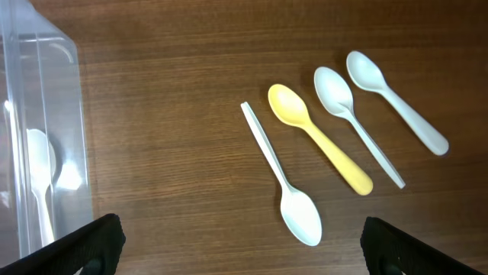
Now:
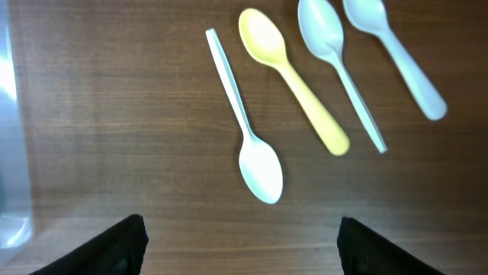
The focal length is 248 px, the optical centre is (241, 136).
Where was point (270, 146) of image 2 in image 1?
[305, 193]
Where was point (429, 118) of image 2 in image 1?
[436, 153]
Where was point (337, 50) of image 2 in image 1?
[349, 107]
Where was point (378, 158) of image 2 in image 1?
[399, 193]
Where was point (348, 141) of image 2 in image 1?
[371, 182]
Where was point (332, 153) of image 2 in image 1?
[359, 193]
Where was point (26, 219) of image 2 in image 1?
out of view
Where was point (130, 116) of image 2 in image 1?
[183, 180]
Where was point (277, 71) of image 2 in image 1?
[303, 130]
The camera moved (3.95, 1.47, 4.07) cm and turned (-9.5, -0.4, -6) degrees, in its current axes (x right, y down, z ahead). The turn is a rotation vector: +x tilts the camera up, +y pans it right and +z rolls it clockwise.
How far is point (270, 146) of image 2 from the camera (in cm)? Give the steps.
Match in image 1: (305, 193)
Lens distortion: small
With the camera's turn undone = (305, 193) rotated by (9.5, 0.4, 6) degrees = (301, 157)
Parallax in x = 301 - 270 = 31 px
Pixels from centre = 301 - 241 = 60 px
Depth = (focal length × move right - pixels from centre × move ahead) / parallax = (248 × 3.95 - 60 × 4.07) / 31 = (979.6 - 244.2) / 31 = 735.4 / 31 = 23.7 cm
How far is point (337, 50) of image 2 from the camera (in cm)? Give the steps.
Match in image 1: (349, 107)
Lens distortion: small
With the camera's turn undone = (349, 107) rotated by (9.5, 0.4, 6) degrees = (359, 76)
Parallax in y = 76 - 50 = 26 px
Pixels from centre = 76 - 136 = -60 px
Depth = (focal length × move down - pixels from centre × move ahead) / parallax = (248 × 1.47 - (-60) × 4.07) / 26 = (364.56 - (-244.2)) / 26 = 608.76 / 26 = 23.4 cm
